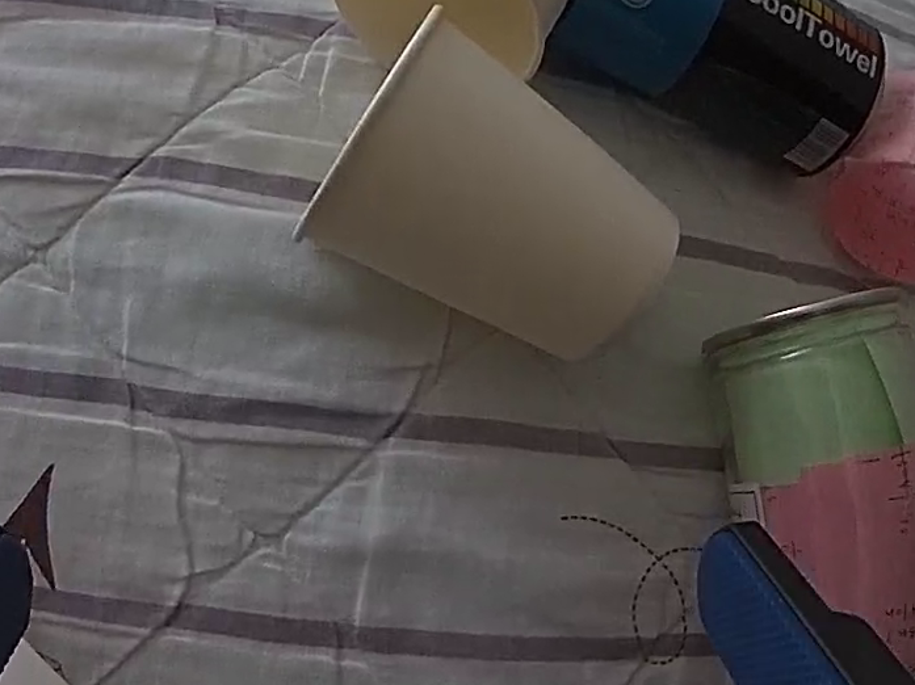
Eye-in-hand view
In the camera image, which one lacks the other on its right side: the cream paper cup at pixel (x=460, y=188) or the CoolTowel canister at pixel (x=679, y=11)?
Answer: The CoolTowel canister.
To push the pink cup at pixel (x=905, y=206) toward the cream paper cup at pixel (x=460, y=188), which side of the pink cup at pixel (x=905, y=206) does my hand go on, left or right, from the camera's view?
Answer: Right.
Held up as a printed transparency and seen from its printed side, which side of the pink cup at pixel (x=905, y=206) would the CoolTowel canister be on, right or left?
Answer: Left.
